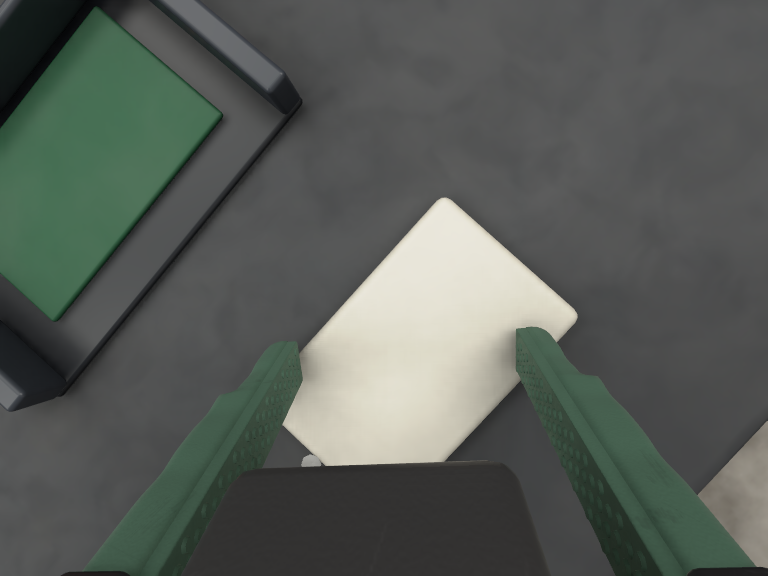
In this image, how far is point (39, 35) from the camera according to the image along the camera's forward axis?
0.175m

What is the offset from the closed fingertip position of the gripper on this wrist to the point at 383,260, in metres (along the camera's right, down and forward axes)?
(-0.008, -0.036, 0.006)

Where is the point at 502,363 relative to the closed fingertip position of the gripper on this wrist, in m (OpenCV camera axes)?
(0.036, 0.003, 0.000)

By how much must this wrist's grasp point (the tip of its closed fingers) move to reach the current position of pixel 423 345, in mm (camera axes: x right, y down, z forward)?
(7, -3, 2)

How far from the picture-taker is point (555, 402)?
117 mm

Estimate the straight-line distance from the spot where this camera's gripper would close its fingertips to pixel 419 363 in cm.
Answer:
0.7

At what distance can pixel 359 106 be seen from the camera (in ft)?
0.583

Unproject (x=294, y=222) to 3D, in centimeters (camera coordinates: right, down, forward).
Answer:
(-3.6, -2.7, 18.0)

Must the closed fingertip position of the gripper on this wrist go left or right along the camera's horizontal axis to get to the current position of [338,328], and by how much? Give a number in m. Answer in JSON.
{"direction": "left", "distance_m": 0.026}

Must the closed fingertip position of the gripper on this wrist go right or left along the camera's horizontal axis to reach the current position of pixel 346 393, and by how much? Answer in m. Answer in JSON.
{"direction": "left", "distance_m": 0.023}

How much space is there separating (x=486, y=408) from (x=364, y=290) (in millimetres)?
64

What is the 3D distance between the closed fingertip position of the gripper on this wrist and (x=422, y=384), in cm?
1.3

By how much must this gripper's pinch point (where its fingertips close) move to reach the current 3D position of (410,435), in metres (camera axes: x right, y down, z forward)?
(0.002, 0.031, 0.002)

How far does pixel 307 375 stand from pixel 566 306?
0.101m

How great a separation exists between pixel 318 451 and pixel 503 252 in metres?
0.104

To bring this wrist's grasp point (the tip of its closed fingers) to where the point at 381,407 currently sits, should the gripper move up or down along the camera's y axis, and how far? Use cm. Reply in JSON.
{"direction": "down", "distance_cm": 2.1}

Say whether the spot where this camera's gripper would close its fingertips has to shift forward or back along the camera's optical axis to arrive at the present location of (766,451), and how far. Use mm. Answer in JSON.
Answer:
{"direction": "forward", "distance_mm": 869}

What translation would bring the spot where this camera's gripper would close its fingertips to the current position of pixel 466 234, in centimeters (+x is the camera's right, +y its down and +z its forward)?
(2.3, -4.5, 0.0)

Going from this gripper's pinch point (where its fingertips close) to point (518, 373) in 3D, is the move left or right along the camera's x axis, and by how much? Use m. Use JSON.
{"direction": "right", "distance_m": 0.041}

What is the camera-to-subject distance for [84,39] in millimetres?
179
